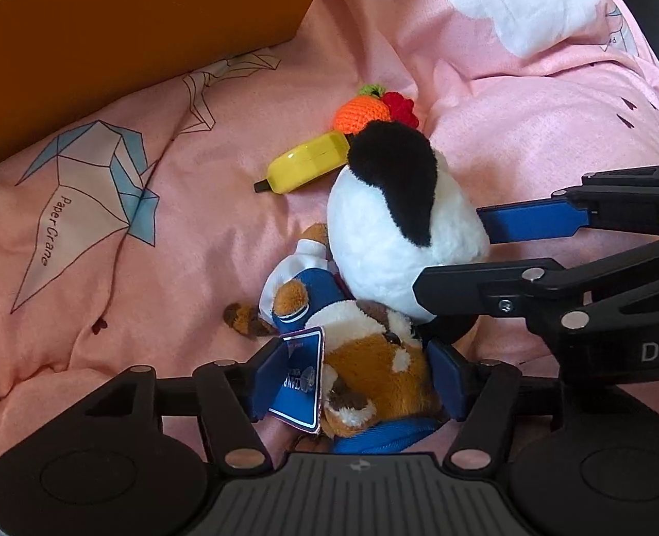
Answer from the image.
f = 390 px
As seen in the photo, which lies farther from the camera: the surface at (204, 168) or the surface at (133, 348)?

surface at (204, 168)

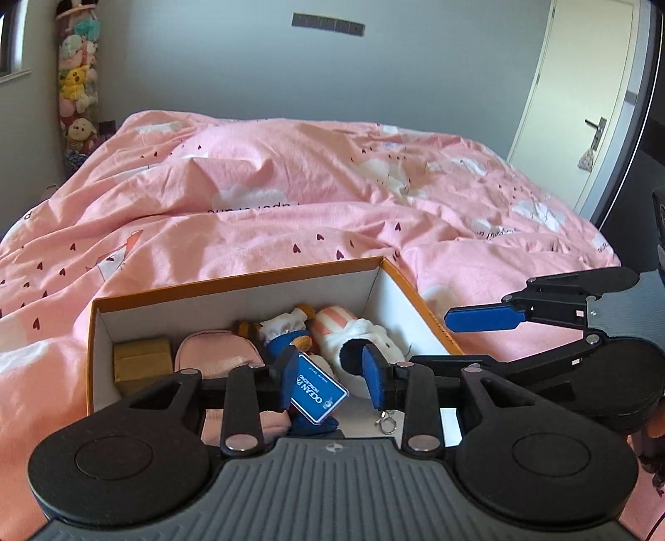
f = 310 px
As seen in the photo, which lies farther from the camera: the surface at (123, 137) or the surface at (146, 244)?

surface at (123, 137)

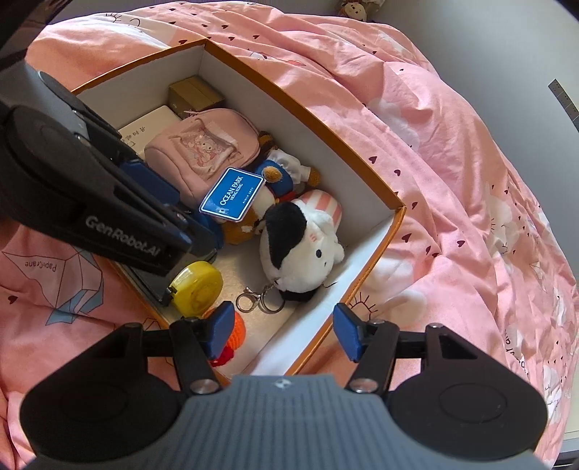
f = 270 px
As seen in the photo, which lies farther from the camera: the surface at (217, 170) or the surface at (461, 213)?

surface at (461, 213)

